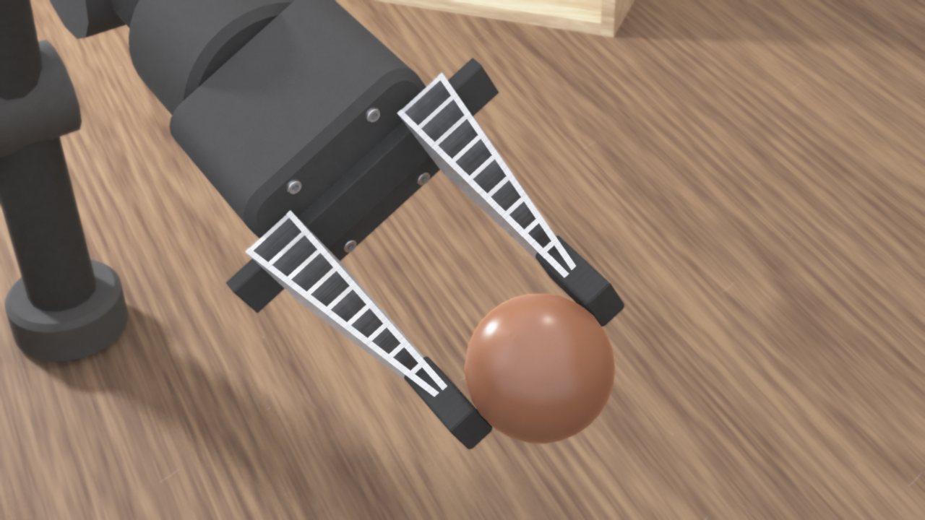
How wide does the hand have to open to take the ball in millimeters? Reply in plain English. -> roughly 42 millimetres
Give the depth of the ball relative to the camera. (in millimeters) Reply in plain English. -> It's roughly 374 millimetres from the lens.
